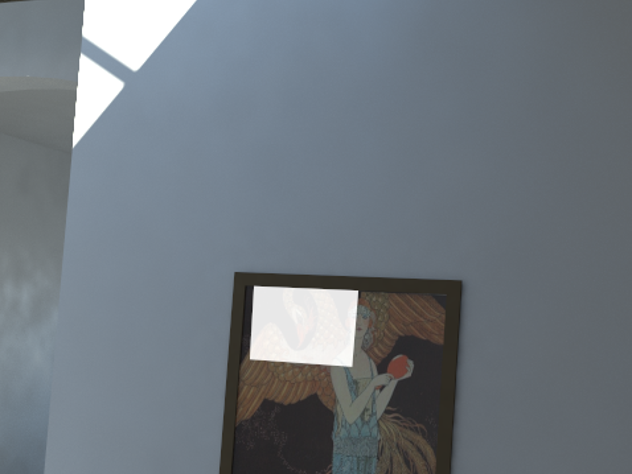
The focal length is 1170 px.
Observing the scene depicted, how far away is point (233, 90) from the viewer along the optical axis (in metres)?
3.75

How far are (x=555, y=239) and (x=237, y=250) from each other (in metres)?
1.00

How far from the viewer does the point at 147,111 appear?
3.88 m

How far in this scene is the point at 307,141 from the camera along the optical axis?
11.9 feet

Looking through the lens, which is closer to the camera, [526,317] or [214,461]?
[526,317]

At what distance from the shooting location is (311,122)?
3616 mm

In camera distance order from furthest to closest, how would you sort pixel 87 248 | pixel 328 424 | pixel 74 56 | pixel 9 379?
pixel 9 379 > pixel 74 56 > pixel 87 248 > pixel 328 424

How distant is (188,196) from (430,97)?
0.85 meters

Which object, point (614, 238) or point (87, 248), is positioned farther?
point (87, 248)

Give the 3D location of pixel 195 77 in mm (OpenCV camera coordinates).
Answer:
(-393, -519, 3814)

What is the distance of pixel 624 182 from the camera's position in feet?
10.5

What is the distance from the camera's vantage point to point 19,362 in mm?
9532

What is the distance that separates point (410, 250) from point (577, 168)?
53 cm

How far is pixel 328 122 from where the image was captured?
3.59 meters

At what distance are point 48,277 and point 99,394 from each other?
6245 mm

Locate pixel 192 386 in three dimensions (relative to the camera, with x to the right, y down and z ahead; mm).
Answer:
(-390, 471, 3675)

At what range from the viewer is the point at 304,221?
3.58m

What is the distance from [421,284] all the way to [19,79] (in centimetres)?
316

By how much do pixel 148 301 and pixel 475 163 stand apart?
116 cm

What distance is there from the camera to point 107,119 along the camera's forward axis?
3.94 meters

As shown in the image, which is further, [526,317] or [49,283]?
[49,283]

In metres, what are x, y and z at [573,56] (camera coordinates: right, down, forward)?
(0.72, -0.50, 3.30)

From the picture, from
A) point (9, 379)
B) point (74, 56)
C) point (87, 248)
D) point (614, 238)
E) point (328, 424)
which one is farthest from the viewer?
point (9, 379)
